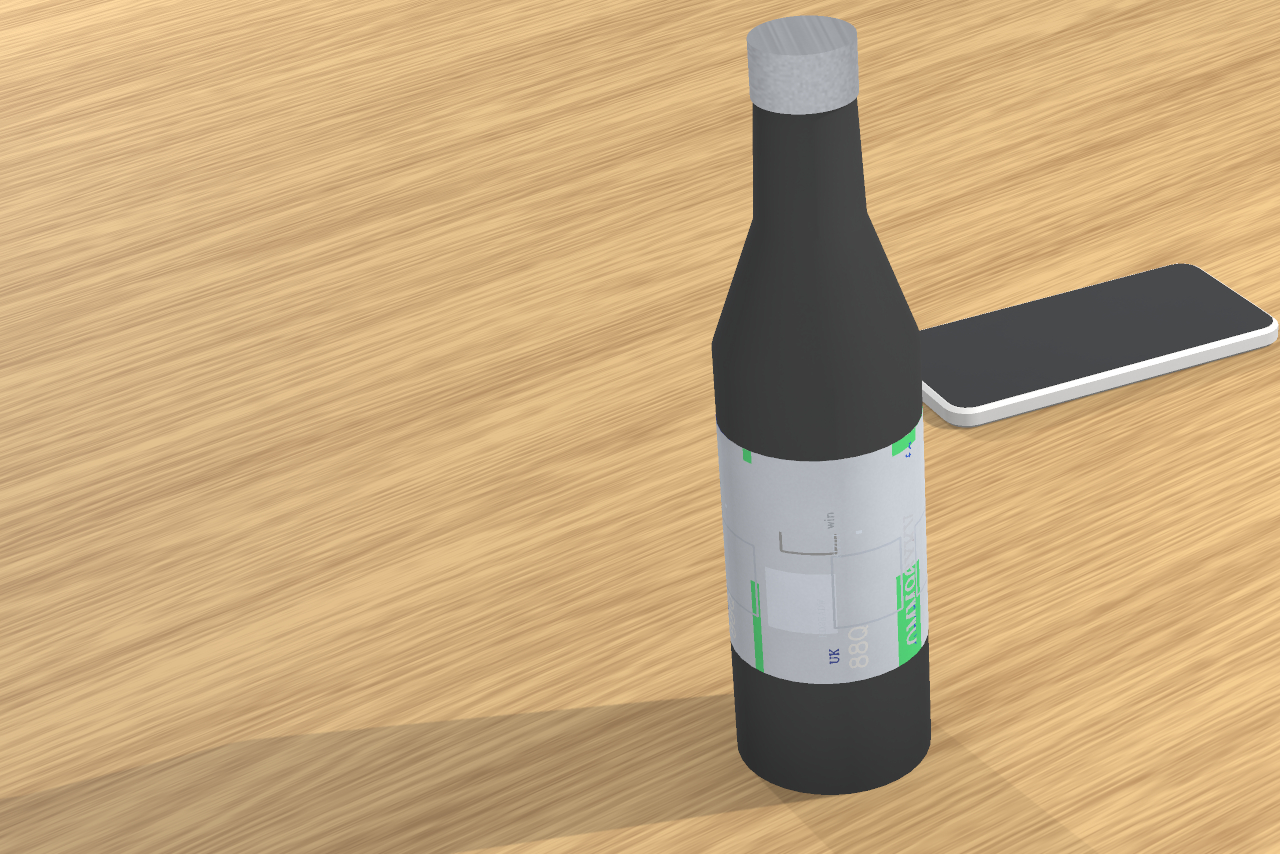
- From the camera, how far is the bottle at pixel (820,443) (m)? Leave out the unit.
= 0.811
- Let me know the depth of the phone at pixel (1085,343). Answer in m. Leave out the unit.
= 1.099
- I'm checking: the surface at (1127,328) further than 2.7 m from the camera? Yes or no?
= No
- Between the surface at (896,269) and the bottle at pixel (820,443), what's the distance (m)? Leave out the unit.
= 0.385
